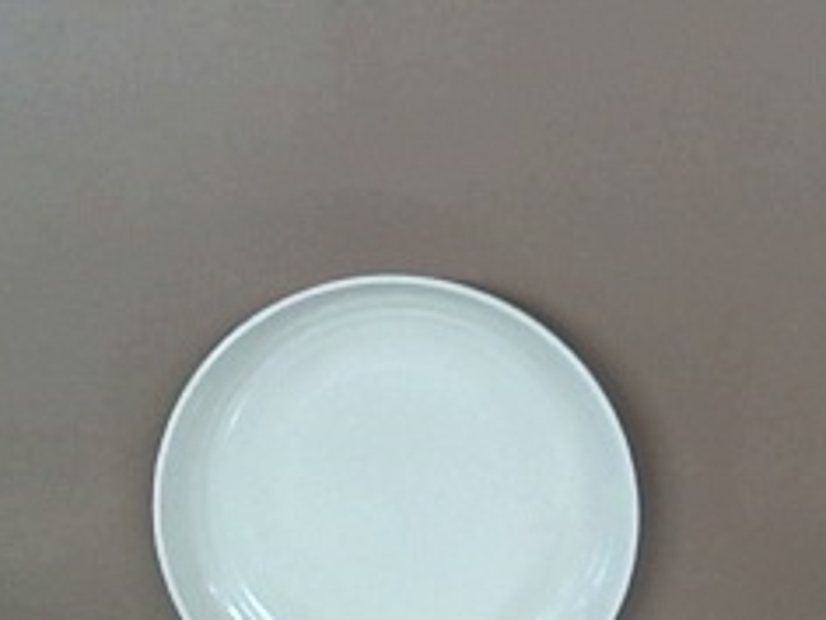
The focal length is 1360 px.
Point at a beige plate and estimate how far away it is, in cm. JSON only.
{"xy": [397, 509], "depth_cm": 57.1}
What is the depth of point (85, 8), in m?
0.553
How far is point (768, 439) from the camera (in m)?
0.564
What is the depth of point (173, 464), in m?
0.558
